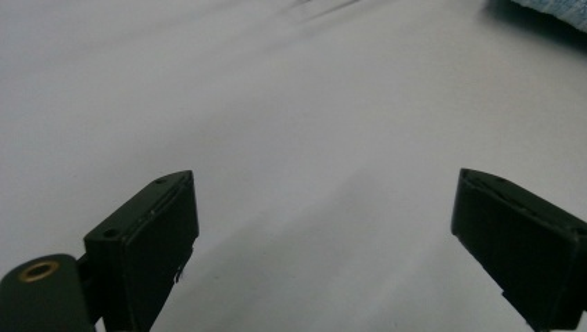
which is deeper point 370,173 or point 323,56 Point 323,56
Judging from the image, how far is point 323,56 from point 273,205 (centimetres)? About 11.5 cm
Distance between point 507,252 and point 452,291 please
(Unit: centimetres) About 6.1 cm
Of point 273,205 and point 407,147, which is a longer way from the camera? Point 407,147
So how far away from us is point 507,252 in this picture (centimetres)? About 7.4 cm
